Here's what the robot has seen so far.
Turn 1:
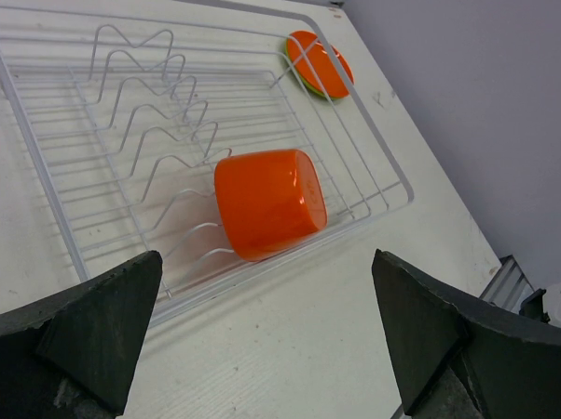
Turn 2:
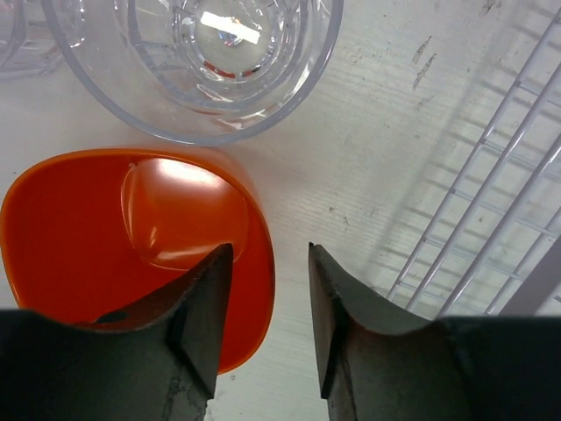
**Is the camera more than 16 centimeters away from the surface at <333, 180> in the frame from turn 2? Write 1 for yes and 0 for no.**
1

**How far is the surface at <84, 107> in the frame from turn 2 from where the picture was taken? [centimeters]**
It's roughly 19.1 centimeters from the lens.

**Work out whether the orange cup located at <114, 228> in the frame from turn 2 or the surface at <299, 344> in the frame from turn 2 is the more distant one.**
The surface at <299, 344> in the frame from turn 2, I'd say.

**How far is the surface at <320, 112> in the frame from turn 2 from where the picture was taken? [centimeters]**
It's about 19.1 centimeters away.

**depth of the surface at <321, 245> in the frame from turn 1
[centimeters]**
Approximately 50.5 centimeters.

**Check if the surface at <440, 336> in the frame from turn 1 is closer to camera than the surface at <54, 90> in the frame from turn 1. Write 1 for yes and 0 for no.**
1

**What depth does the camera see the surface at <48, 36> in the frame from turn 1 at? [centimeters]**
Looks like 41.0 centimeters.

